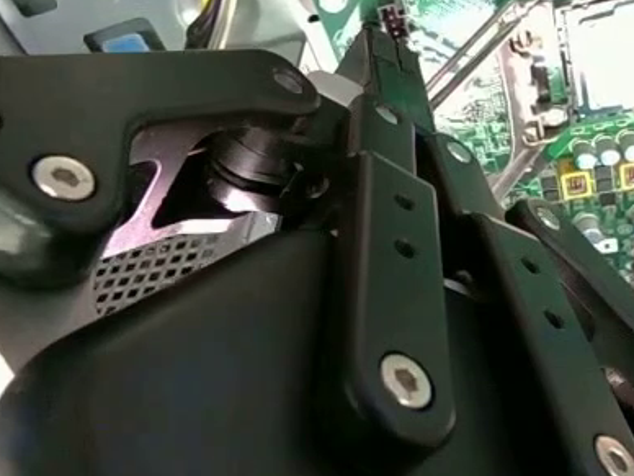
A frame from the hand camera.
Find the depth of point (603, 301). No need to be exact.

roughly 0.11 m

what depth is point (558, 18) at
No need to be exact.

roughly 0.18 m

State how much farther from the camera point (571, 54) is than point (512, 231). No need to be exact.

roughly 0.07 m

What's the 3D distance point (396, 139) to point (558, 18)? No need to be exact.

roughly 0.09 m

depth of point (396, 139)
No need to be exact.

roughly 0.12 m

